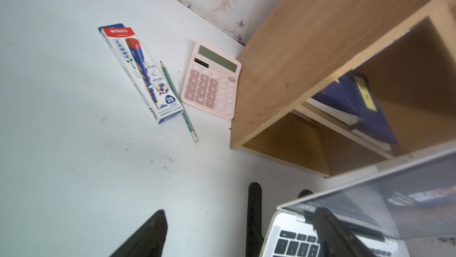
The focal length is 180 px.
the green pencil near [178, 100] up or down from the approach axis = down
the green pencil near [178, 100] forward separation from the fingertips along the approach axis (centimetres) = 25.1
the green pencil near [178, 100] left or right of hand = left
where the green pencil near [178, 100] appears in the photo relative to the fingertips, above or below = above
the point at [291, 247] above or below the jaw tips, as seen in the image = below
